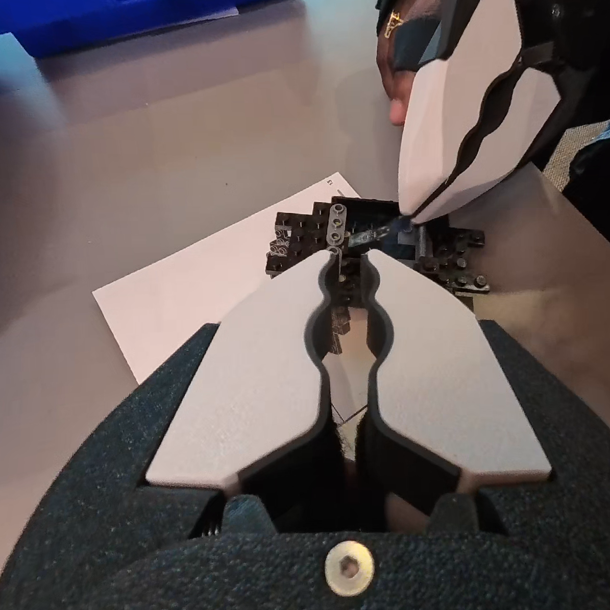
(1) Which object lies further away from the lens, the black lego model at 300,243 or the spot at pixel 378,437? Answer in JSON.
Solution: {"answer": "black lego model at 300,243"}
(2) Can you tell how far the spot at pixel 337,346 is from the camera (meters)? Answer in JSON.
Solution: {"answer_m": 0.170}
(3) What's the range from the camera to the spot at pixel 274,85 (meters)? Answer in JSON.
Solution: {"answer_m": 0.247}
